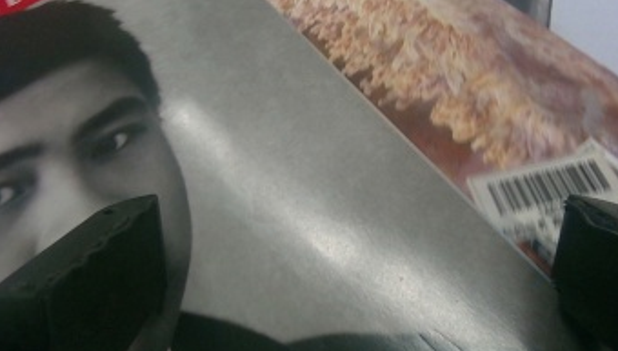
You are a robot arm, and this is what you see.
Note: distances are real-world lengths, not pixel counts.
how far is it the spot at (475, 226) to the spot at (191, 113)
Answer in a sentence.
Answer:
The Euclidean distance from the spot at (475, 226) to the spot at (191, 113) measures 3.2 inches.
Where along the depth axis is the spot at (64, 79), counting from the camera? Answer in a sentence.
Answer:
The z-distance from the camera to the spot at (64, 79) is 5.1 inches.
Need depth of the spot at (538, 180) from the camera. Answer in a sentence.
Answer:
The distance from the camera to the spot at (538, 180) comes out to 4.1 inches.
